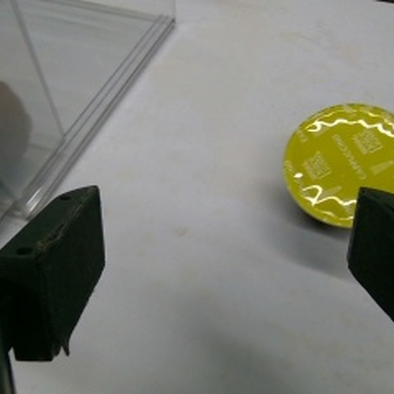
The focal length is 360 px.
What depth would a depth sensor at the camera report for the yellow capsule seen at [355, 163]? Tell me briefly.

Depth: 14.7 cm.

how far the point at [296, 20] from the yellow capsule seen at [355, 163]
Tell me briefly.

Just about 18.0 cm.

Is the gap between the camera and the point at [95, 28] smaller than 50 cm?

yes

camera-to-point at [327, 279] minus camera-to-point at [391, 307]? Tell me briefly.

7.5 cm.

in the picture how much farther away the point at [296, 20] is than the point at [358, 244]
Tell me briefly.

Around 18.9 cm, I think.

